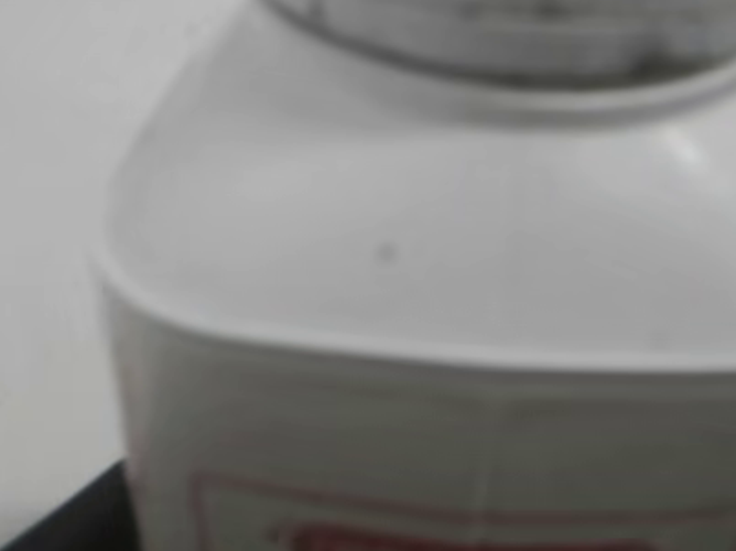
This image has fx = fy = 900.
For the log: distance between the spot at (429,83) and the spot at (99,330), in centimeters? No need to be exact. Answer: Approx. 14 cm.
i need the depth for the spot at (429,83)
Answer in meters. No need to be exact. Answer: Approx. 0.27 m.
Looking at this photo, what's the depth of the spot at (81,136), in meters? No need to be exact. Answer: Approx. 0.24 m.
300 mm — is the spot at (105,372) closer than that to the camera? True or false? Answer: True.
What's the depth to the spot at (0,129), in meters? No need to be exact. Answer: Approx. 0.24 m.
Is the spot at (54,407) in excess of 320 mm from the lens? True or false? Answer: False.
